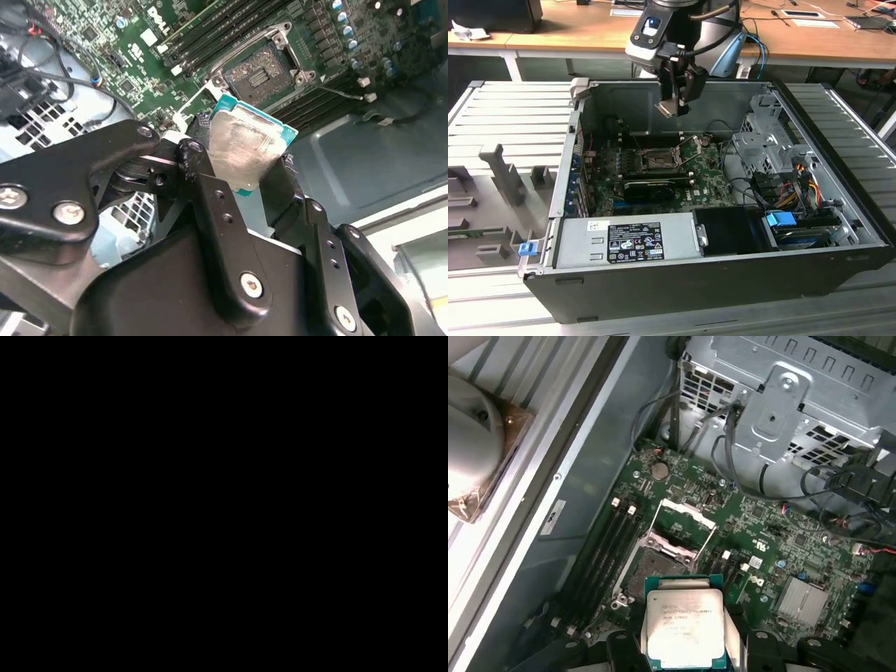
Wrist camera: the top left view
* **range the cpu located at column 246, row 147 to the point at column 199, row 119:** 2.9 cm
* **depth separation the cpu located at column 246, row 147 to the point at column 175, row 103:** 16.3 cm
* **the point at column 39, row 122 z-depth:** 28.5 cm
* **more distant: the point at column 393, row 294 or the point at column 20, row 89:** the point at column 20, row 89
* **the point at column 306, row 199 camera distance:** 12.3 cm
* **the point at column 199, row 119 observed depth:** 13.3 cm
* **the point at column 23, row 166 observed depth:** 6.5 cm
